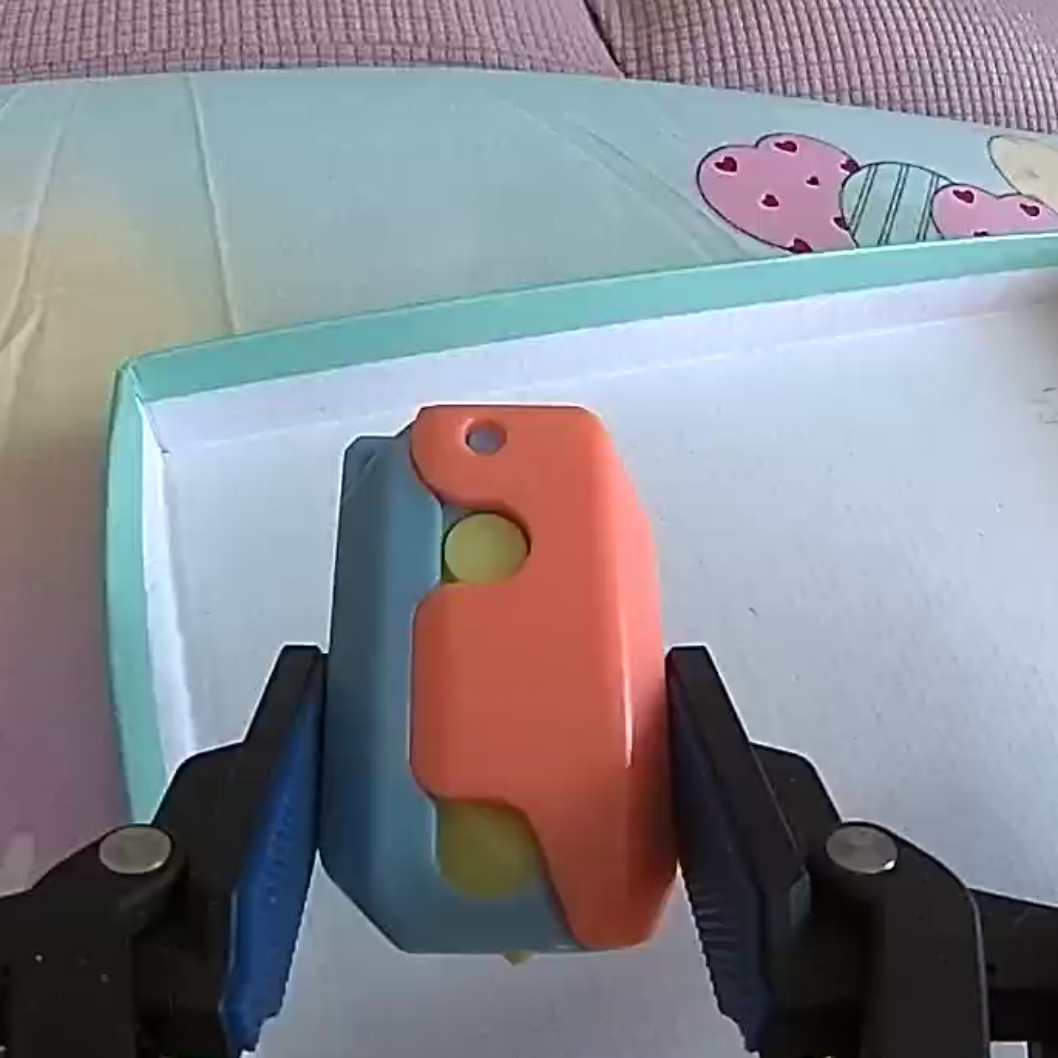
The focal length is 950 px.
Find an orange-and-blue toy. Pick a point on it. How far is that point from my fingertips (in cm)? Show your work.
Where the fingertips would meet: pixel (483, 680), depth ≈ 13.1 cm
Orange-and-blue toy: pixel (493, 794), depth ≈ 9.7 cm
Ahead = object depth - fingertip depth = 9.7 - 13.1 = -3.4 cm
Right of the fingertips ≈ 0.1 cm
Down from the fingertips ≈ 0.4 cm
Total distance = sqrt(ahead^2 + right^2 + down^2) = sqrt((-3.4)^2 + 0.1^2 + 0.4^2) = 3.4 cm
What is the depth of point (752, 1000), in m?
0.068
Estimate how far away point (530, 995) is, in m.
0.148
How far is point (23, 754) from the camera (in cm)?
16.8
